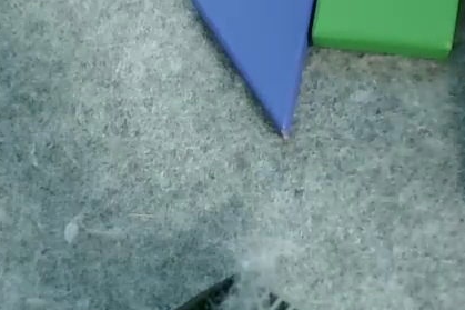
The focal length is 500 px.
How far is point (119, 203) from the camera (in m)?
0.145
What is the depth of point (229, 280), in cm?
13.3
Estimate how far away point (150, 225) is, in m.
0.142
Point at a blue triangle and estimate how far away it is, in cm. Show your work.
Location: (255, 6)
Edges: (206, 24), (308, 41)
Span in the image = sqrt((308 - 206)^2 + (41 - 24)^2) = 103 px
True span: about 2.8 cm
Depth = focal length * true span / span in the image = 500 * 2.8 / 103 = 13.6 cm
